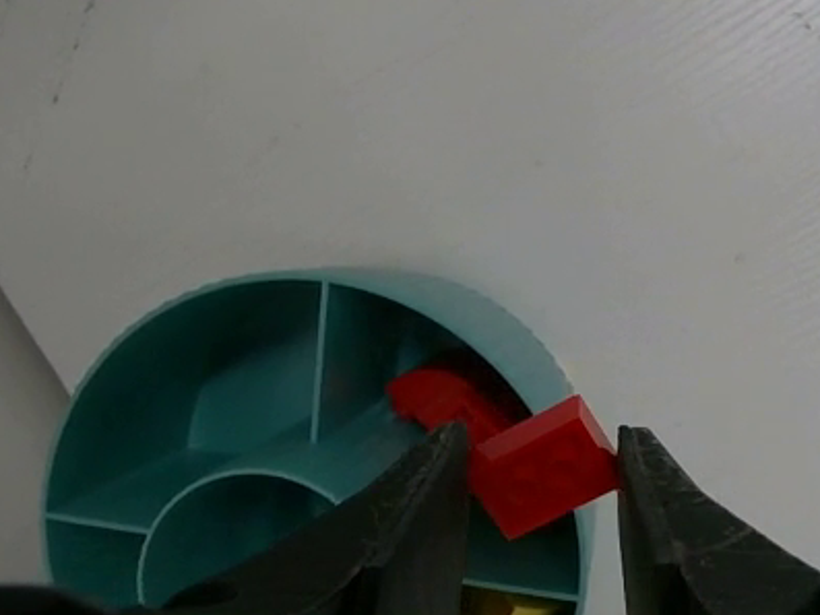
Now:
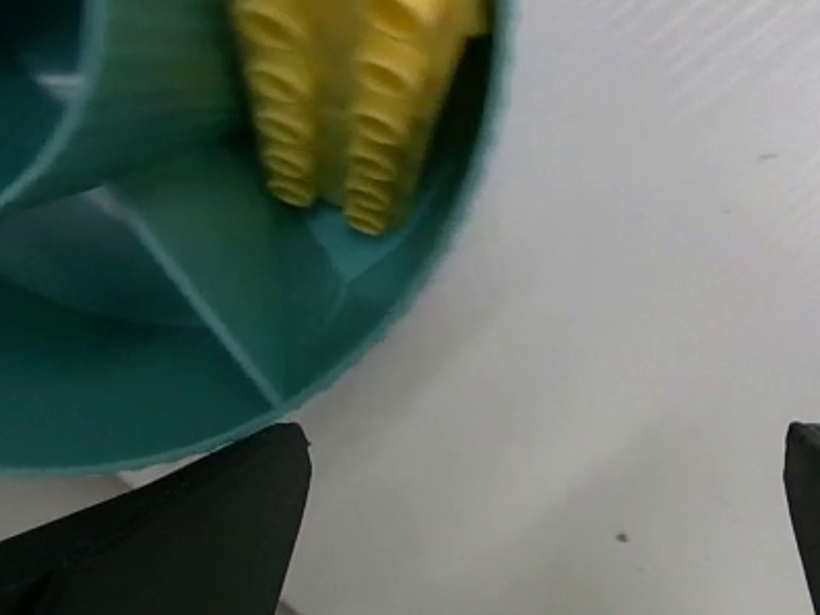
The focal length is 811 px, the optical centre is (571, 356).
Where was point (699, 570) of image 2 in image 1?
out of view
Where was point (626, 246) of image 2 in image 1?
out of view
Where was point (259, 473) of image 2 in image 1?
on the gripper
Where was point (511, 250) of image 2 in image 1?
out of view
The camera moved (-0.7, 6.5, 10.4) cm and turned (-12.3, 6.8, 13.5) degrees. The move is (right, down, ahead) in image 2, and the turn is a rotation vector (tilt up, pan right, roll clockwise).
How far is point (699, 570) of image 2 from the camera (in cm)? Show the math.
In image 1: out of view, so can't triangulate
Depth by eye ≈ 26.5 cm
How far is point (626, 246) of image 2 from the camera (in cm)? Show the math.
In image 1: out of view, so can't triangulate
Depth by eye ≈ 22.4 cm
